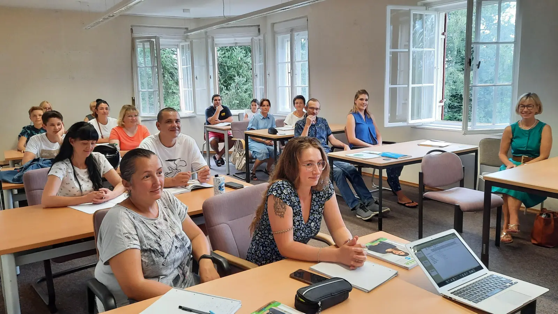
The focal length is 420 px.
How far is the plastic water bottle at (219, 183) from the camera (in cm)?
260.2
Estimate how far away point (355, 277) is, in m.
1.58
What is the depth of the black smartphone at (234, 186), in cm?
281.0
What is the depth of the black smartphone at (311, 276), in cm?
155.8
